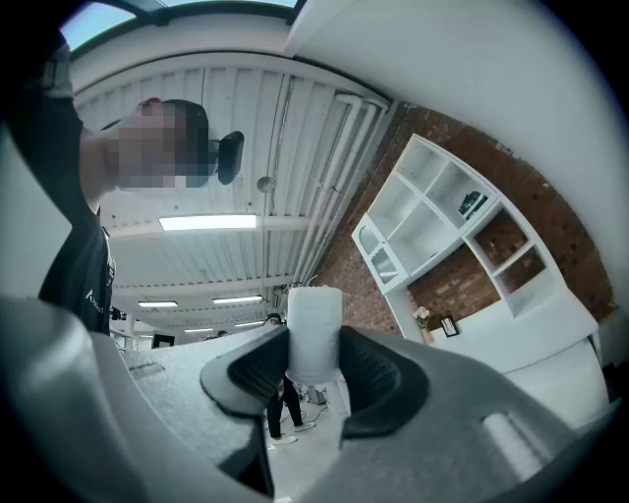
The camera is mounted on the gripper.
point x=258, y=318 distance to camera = 541 centimeters
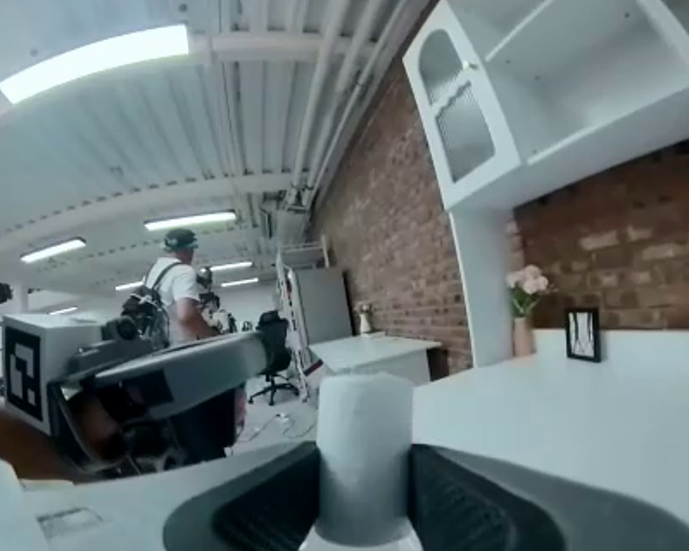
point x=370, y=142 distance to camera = 202 centimeters
